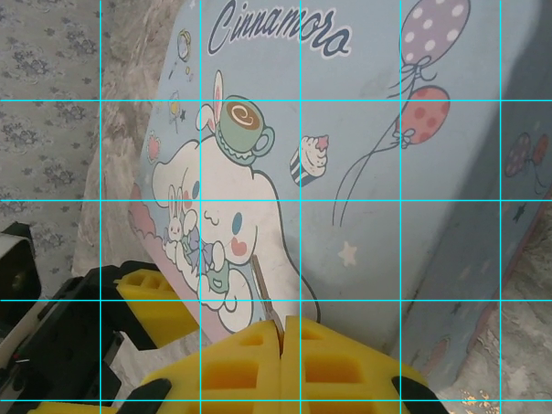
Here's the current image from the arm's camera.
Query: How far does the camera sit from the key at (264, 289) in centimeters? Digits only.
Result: 11.1
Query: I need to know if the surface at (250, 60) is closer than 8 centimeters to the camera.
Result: No.
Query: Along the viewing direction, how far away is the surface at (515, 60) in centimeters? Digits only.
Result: 6.6
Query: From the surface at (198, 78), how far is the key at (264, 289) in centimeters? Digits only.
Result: 9.9
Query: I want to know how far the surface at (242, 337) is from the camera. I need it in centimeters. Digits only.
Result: 8.1
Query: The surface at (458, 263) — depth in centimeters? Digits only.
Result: 8.7
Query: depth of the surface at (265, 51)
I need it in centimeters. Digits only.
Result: 12.2
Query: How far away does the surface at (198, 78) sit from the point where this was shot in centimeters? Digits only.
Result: 15.7
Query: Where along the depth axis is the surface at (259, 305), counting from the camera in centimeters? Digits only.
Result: 11.4
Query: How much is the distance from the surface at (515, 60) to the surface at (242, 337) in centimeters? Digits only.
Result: 7.9
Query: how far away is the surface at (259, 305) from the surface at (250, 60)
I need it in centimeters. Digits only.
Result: 8.6
